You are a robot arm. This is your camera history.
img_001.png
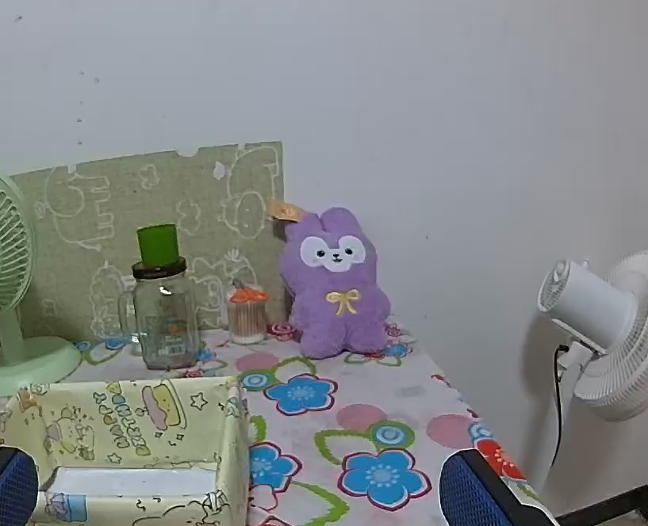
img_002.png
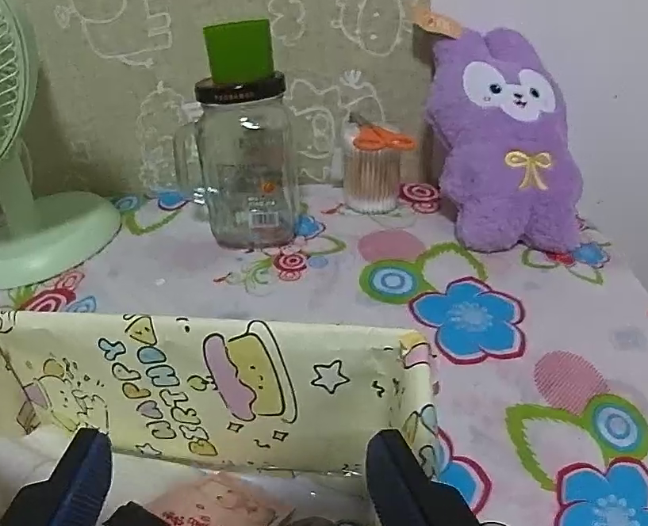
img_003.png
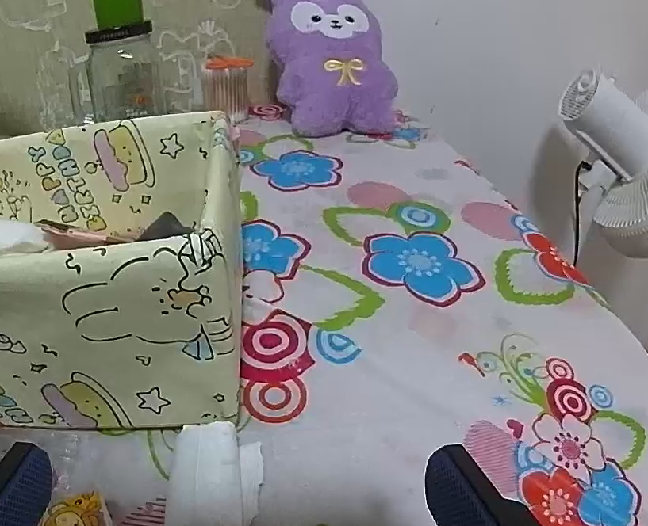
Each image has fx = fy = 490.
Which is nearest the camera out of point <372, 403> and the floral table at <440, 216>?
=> Point <372, 403>
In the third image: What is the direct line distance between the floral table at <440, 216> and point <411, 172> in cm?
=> 8.6 centimeters
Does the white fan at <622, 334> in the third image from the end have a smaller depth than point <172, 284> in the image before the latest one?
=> Nope
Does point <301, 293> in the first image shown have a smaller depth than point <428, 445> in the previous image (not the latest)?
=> Nope
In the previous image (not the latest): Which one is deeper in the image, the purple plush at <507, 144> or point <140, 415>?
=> The purple plush at <507, 144>
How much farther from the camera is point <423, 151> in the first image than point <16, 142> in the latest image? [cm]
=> 51.0 centimeters
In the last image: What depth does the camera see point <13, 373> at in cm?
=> 16.6 centimeters
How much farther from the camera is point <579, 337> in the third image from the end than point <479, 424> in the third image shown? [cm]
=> 49.9 centimeters
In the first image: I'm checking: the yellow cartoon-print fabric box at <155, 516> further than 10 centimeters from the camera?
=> Yep
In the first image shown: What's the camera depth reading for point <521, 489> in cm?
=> 36.7 centimeters
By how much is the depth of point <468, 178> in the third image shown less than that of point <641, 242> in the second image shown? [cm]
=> 12.5 centimeters
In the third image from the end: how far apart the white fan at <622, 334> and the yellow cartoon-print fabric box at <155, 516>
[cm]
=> 72.5 centimeters
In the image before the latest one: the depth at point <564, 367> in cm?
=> 28.5 centimeters
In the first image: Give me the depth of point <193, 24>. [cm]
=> 65.1 centimeters
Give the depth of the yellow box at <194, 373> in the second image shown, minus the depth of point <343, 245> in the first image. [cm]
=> -50.5 centimeters
